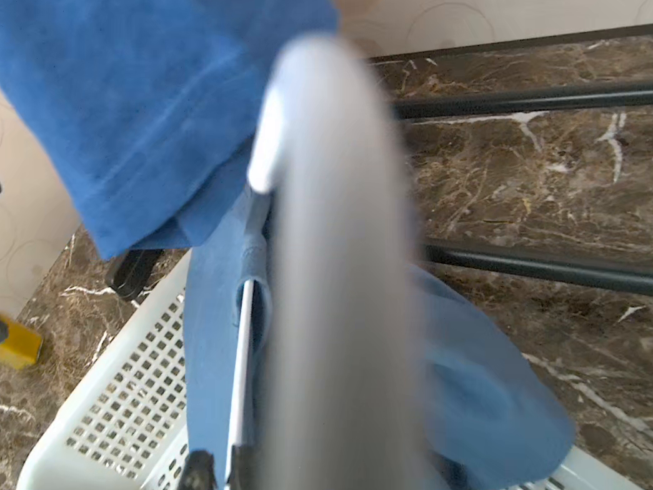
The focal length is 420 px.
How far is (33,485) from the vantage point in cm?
29.3

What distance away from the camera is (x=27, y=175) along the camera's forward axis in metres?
0.618

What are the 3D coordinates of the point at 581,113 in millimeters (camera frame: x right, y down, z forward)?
(217, -111, 437)

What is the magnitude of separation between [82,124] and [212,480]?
0.361ft

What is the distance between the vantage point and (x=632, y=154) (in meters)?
0.402

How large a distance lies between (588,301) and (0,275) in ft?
2.532

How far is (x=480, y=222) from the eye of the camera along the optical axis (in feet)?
1.355

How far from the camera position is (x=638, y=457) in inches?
11.84

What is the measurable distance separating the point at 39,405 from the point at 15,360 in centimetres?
7.5

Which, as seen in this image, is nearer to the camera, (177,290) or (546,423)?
(546,423)

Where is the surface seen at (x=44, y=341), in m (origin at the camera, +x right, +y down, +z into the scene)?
(-0.404, 0.131, 0.528)

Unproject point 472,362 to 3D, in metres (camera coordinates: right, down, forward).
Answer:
(0.064, 0.051, 0.220)

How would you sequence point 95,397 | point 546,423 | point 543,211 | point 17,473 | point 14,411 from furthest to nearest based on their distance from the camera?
point 14,411
point 17,473
point 543,211
point 95,397
point 546,423

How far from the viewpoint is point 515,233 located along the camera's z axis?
397 mm

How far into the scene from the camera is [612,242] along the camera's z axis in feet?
1.217

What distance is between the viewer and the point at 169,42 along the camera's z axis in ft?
0.406

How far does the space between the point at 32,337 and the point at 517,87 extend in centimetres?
65.0

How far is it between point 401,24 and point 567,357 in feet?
1.376

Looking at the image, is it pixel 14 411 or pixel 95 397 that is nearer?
pixel 95 397

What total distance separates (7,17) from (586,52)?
50.9 centimetres

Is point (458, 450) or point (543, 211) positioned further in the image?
point (543, 211)

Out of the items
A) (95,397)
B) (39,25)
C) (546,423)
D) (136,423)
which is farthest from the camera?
(136,423)

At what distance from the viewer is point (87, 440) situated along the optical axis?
1.071ft
